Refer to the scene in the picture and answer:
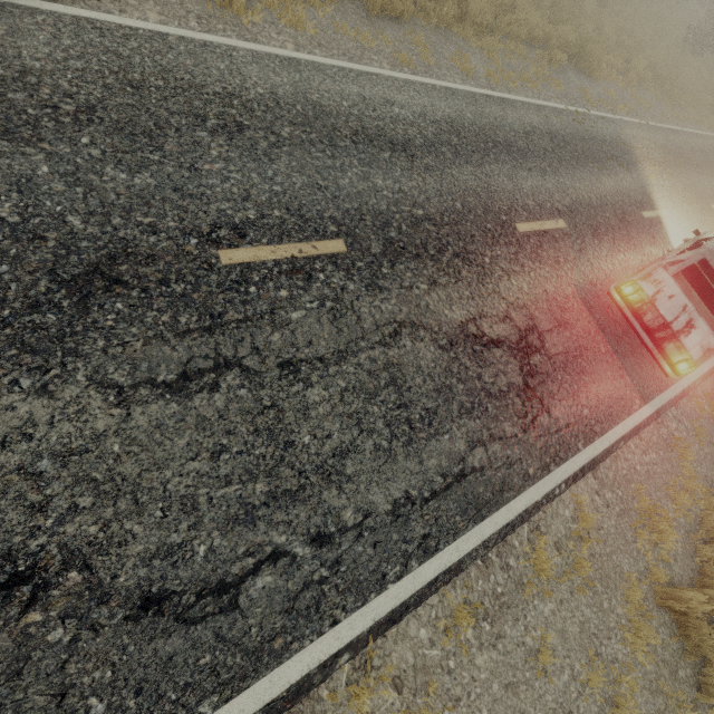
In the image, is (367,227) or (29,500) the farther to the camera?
(367,227)

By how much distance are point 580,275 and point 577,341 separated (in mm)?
1527

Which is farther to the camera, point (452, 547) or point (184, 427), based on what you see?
point (452, 547)

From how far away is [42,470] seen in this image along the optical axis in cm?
252

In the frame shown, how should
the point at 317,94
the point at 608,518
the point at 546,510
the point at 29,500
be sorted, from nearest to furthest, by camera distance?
the point at 29,500
the point at 546,510
the point at 608,518
the point at 317,94

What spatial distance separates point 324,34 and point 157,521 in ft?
26.5

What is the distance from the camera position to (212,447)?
3.02 meters

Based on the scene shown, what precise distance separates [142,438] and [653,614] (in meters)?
6.40

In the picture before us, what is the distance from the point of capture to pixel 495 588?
384 cm

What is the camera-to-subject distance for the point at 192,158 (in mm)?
3988

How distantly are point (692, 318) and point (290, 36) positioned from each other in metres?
7.98

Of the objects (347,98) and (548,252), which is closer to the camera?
(347,98)

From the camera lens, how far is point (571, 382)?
5324 millimetres

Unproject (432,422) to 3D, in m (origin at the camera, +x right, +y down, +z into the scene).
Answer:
(0.85, 0.74, 4.04)

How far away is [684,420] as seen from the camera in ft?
21.5

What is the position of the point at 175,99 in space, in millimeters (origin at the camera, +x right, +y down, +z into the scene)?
(-2156, -3059, 4246)

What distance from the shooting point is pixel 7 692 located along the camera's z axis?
6.99ft

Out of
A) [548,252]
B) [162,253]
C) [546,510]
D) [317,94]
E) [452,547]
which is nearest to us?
[162,253]

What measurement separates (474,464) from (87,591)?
142 inches

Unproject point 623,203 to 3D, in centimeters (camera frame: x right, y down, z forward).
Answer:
(625, -361, 839)

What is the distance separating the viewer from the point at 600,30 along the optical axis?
46.4 ft

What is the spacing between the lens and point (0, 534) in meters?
2.33

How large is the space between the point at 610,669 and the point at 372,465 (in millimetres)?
3732
